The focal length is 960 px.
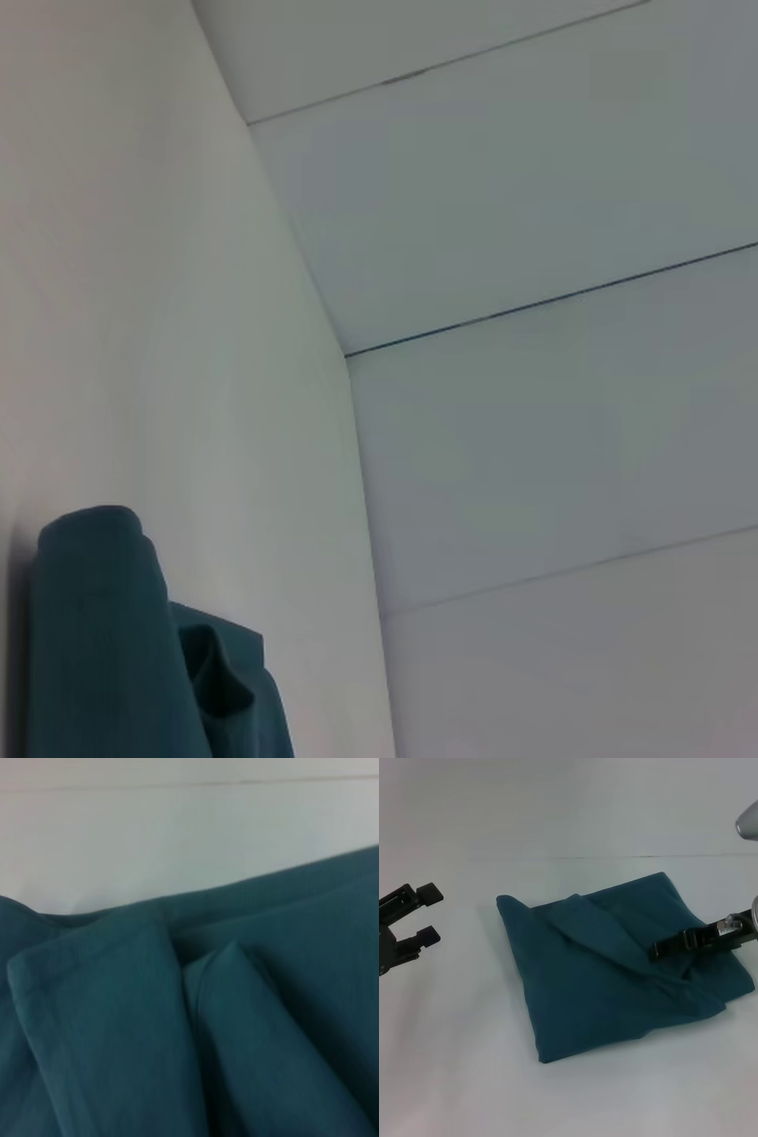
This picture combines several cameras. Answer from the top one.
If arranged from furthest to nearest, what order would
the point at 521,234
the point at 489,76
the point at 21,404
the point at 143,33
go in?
the point at 521,234
the point at 489,76
the point at 143,33
the point at 21,404

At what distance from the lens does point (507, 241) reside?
1156 mm

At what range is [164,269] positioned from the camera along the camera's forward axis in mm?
600

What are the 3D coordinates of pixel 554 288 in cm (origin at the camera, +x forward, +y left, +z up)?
(122.0, -22.3, 11.5)

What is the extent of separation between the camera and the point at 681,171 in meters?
1.106

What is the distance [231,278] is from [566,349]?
1.801ft

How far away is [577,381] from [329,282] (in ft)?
1.059

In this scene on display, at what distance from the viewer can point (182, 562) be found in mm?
496

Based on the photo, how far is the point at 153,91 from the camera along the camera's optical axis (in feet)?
2.241

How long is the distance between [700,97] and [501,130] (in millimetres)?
213

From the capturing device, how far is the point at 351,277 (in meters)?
1.172

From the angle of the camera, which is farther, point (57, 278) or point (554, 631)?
point (554, 631)

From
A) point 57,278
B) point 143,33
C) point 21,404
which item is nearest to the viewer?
point 21,404

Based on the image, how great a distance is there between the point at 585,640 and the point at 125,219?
663 mm

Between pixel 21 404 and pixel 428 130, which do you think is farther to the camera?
pixel 428 130

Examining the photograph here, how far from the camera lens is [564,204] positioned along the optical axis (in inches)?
44.21

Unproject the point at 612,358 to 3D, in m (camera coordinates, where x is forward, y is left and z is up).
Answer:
(1.161, -0.280, 0.024)

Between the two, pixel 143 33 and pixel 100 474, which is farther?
pixel 143 33

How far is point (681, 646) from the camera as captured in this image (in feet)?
3.122

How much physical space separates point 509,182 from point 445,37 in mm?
202

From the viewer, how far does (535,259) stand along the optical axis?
3.879ft

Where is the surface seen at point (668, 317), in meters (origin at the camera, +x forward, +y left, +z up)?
(1.172, -0.351, 0.074)

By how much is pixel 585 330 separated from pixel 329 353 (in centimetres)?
32.0
